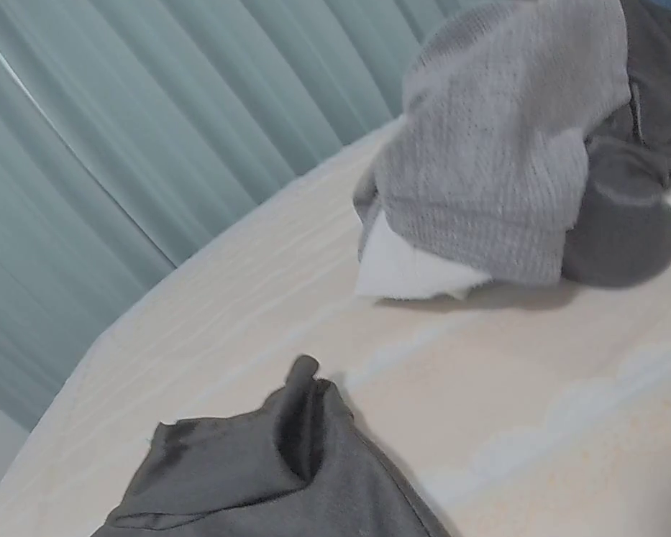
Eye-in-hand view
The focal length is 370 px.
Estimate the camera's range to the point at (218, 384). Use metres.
0.264 m
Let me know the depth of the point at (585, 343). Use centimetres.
11.6 cm
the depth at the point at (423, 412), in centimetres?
13.3 cm
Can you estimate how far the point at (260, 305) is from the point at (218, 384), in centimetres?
10.0 cm
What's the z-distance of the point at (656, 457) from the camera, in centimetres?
7.0 cm
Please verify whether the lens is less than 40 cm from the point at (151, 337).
no
